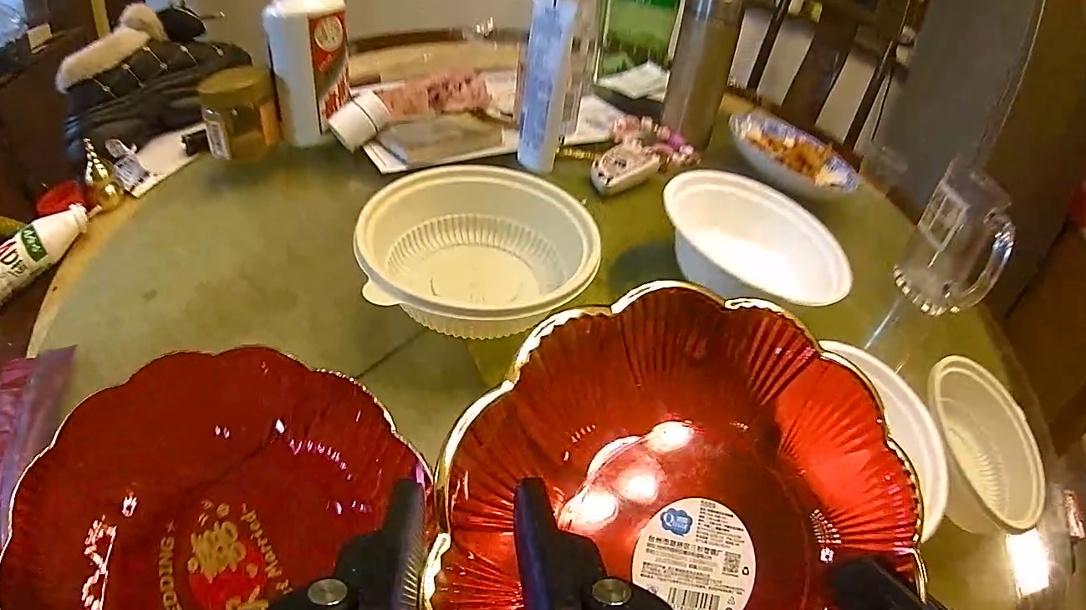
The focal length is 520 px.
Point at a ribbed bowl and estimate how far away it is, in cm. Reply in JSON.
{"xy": [477, 254], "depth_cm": 35.6}
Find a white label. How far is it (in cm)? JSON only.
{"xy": [695, 557], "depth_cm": 14.0}
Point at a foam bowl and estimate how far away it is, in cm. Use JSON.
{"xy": [753, 247], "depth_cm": 36.8}
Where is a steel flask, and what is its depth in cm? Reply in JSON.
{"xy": [703, 55], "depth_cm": 43.8}
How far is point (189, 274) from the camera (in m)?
0.364
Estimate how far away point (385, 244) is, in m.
0.320
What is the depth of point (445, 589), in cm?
11.4
